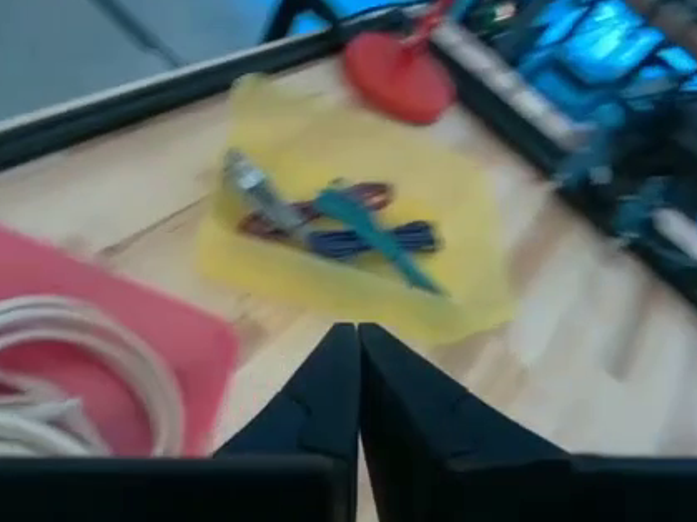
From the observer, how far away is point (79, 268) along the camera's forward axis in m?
0.291

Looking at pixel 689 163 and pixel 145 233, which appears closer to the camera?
pixel 145 233

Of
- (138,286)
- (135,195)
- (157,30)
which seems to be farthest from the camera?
(157,30)

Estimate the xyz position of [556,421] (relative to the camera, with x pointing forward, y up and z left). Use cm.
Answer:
(48.5, -14.1, -18.1)

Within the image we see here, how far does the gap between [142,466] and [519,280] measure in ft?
1.888

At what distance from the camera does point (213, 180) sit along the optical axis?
467 mm

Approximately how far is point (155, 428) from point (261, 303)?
13.6 centimetres

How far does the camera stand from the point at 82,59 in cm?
163.0

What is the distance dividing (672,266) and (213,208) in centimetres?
57.5

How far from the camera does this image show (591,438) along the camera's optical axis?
1.613ft

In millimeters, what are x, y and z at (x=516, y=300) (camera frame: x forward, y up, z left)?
(557, -39, -168)

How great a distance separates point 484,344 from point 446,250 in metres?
0.096

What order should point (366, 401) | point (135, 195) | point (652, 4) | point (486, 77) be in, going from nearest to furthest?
point (366, 401) < point (135, 195) < point (486, 77) < point (652, 4)

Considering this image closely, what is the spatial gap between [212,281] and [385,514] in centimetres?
34.3

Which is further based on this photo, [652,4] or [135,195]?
[652,4]

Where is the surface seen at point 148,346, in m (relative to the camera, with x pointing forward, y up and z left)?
(0.327, -0.053, 0.124)

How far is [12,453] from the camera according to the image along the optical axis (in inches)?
8.78

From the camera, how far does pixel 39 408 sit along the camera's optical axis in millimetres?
264

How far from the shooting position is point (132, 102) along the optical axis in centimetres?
45.6

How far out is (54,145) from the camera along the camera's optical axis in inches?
16.07

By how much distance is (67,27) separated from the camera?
168.3cm

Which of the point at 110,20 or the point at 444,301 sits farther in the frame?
the point at 110,20
